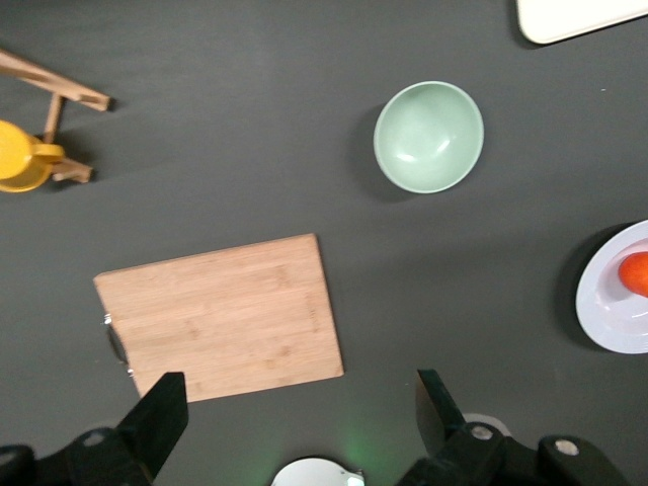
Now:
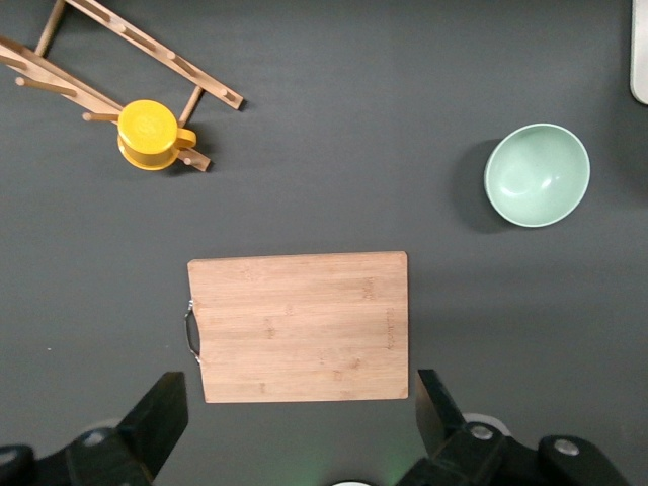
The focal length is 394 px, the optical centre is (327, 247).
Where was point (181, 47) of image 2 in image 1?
[27, 47]
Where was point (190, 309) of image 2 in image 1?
[109, 323]
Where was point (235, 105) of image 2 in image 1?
[101, 107]
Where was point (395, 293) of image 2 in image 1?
[310, 276]
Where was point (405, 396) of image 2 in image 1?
[340, 374]
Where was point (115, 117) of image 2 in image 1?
out of view
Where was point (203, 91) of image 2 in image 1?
[62, 96]
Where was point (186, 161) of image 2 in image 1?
[57, 177]
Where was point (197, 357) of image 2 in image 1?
[128, 368]
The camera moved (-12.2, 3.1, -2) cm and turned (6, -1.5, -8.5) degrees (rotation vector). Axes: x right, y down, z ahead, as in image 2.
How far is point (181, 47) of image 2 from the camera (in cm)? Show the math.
In image 1: (27, 47)
Lens distortion: small
Without the rotation = (27, 47) rotated by (-6, 1.5, 8.5) degrees = (85, 62)
Parallax in x = 85 - 181 = -96 px
Pixels from centre = 85 - 327 = -242 px
Depth = (focal length * move right - pixels from centre * move ahead) / parallax = (394 * (-12.2) - (-242) * (-2)) / (-96) = (-4806.8 - 484) / (-96) = -5290.8 / (-96) = 55.1 cm
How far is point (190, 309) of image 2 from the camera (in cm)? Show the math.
In image 1: (109, 323)
Lens distortion: small
Without the rotation = (109, 323) rotated by (-6, 1.5, 8.5) degrees = (106, 332)
Parallax in x = 106 - 190 = -84 px
Pixels from centre = 106 - 327 = -221 px
Depth = (focal length * move right - pixels from centre * move ahead) / parallax = (394 * (-12.2) - (-221) * (-2)) / (-84) = (-4806.8 - 442) / (-84) = -5248.8 / (-84) = 62.5 cm
